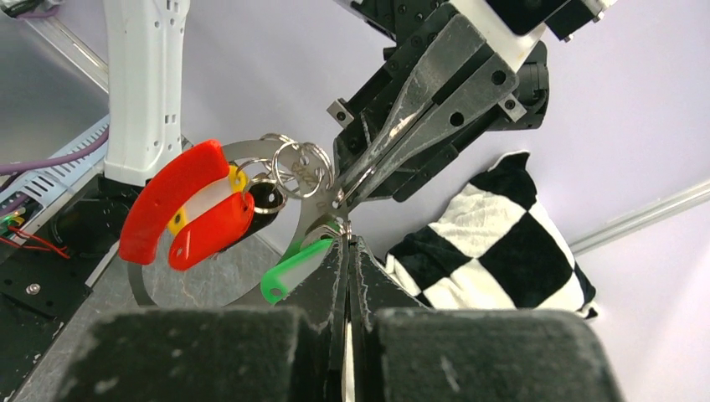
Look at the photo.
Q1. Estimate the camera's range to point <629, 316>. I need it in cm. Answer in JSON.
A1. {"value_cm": 75.7}

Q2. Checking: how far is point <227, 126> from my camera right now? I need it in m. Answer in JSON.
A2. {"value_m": 0.689}

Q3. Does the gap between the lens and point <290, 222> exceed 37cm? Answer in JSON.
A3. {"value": true}

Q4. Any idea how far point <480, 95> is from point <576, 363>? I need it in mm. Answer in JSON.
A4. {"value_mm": 182}

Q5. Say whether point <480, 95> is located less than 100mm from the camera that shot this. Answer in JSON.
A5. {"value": false}

